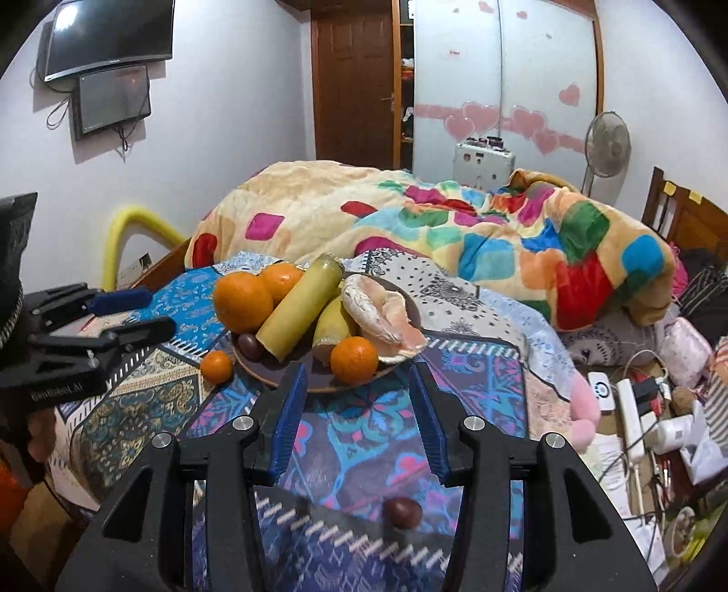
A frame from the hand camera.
Looking at a see-through print of this image from behind, is the tangerine at (355, 360) to the right or left of the yellow tube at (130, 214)? -> Left.
In a NumPy image array indexed as img[row, col] with row 0 at the top, is the row index of the tangerine at (355, 360) smaller than that of the yellow tube? -> No.
If a zoomed-in crop is centered on the yellow tube and I want it on the tangerine at (355, 360) instead, which way do I slide the crop, right or left? -> Right.
For the yellow tube and the tangerine at (355, 360) to be equally far from the camera by moving only the yellow tube, should the yellow tube go away from the camera or toward the camera? -> Toward the camera.
Moving straight at a fixed speed, which of the yellow tube or the tangerine at (355, 360) would take the camera fewer seconds to touch? -> The tangerine.
